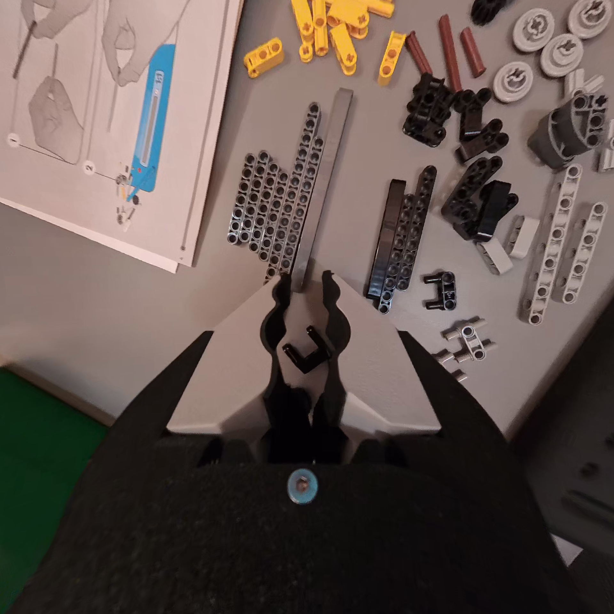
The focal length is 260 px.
The depth of point 569,72 is 0.132 m.
The small black connector @ 311,365 lies at roughly 0.170 m from the camera.
The long grey beam @ 324,186 sits 0.154 m from the camera.
The table @ 99,315 has a depth from the camera of 0.191 m.
Point 111,393 appears at a camera distance of 0.199 m.
